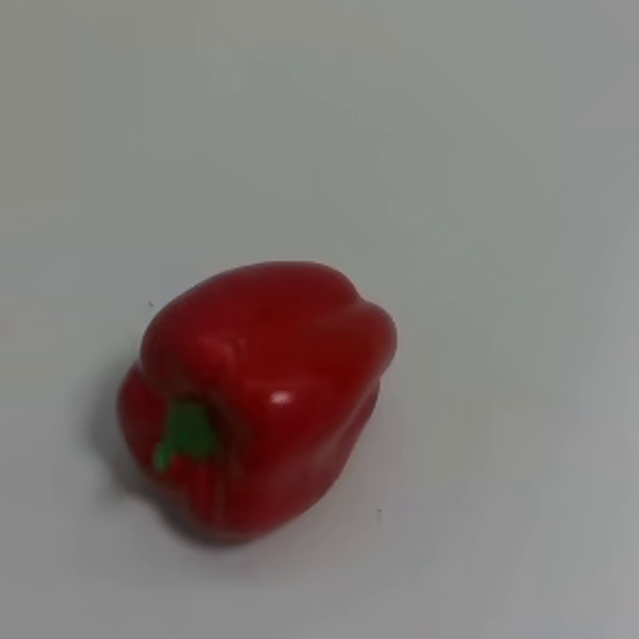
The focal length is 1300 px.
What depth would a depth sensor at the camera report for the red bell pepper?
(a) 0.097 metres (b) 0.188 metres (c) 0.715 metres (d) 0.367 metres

(d) 0.367 metres

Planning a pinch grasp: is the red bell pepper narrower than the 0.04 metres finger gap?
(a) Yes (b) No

(b) No

